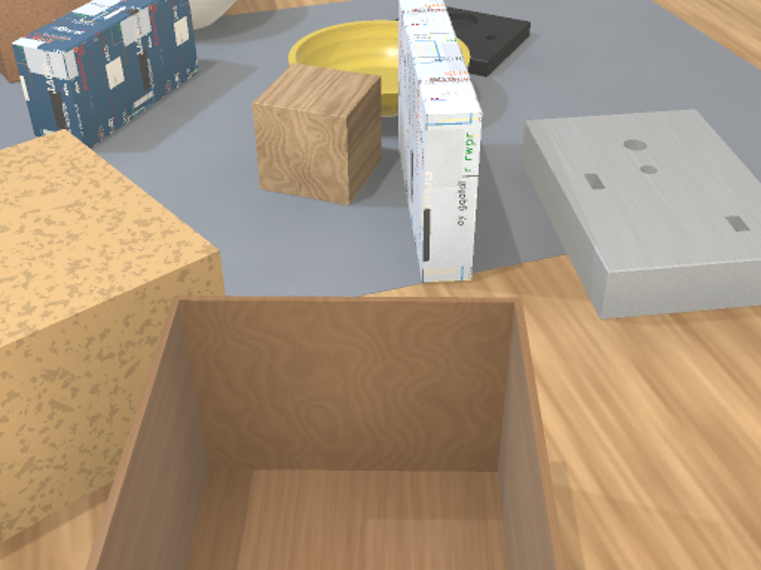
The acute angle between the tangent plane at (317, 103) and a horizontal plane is 0°.
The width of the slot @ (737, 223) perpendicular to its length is 0.005 m.
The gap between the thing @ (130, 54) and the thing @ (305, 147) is 0.085 m.
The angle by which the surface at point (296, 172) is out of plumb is 0°.
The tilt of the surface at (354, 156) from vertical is 0°.
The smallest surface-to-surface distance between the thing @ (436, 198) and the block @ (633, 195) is 0.035 m.
